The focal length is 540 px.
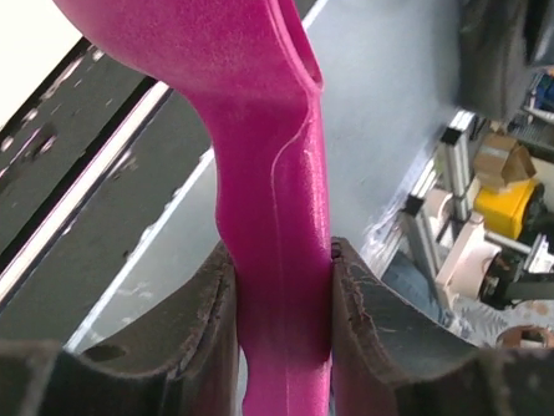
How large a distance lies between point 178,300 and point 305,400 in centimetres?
5.7

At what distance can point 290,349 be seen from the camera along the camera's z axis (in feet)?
0.415

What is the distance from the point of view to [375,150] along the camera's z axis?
1.976ft

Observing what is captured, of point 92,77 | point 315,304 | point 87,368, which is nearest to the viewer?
point 87,368

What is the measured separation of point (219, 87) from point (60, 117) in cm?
21.1

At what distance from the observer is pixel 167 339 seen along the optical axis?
0.259 ft

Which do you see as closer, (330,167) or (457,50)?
(330,167)

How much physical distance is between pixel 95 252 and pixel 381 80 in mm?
348

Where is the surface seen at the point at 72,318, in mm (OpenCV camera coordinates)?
(-126, 67, 337)

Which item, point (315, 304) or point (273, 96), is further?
point (315, 304)

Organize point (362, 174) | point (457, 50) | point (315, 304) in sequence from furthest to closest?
point (457, 50) > point (362, 174) > point (315, 304)

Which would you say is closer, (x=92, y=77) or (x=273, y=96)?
(x=273, y=96)

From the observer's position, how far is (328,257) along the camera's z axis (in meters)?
0.118

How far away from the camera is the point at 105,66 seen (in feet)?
0.945

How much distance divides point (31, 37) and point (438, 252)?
0.766m

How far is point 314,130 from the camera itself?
103 mm

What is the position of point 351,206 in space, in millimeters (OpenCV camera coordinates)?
(85, -3, 605)

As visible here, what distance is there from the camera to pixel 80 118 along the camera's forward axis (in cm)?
28.9

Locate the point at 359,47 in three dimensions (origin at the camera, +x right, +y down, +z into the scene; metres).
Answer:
(0.076, -0.149, 0.487)

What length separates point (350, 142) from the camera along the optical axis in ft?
1.795

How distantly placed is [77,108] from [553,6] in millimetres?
648

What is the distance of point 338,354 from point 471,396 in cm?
6.7

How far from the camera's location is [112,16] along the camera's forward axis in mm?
88
